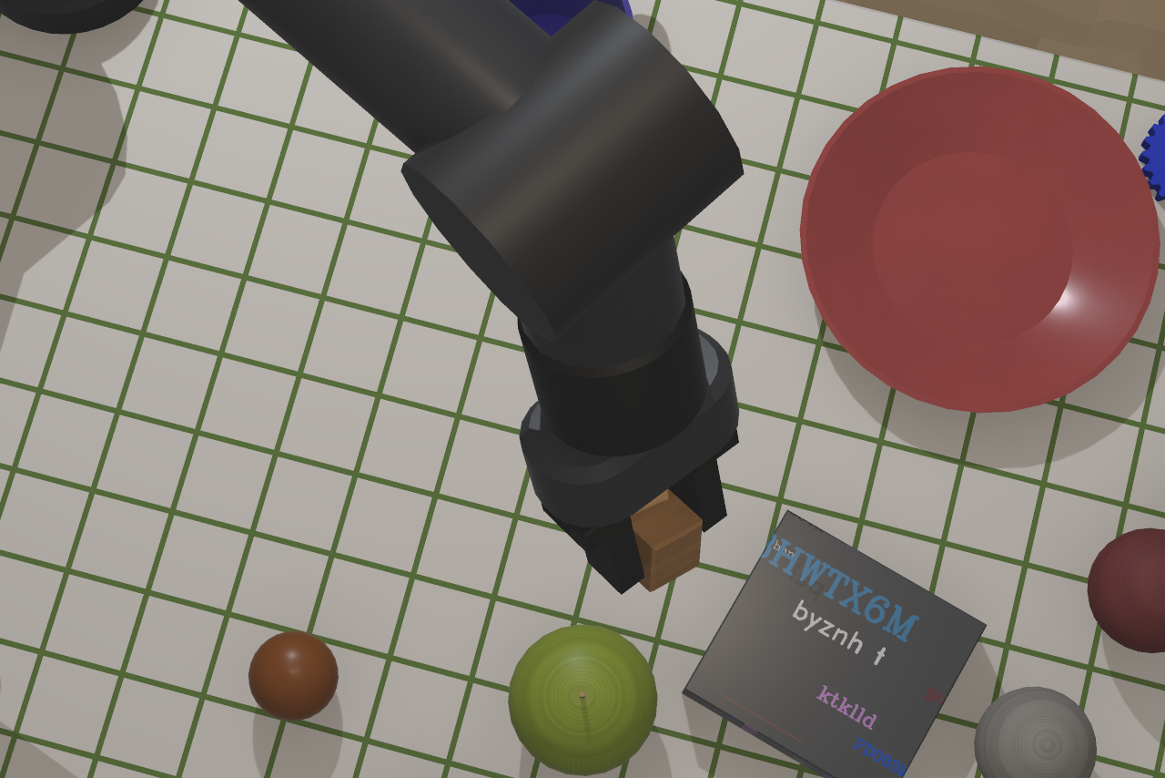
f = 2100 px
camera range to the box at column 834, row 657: 39.4 inches.
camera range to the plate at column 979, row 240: 42.1 inches.
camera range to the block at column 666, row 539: 35.1 inches.
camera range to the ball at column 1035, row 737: 38.0 inches.
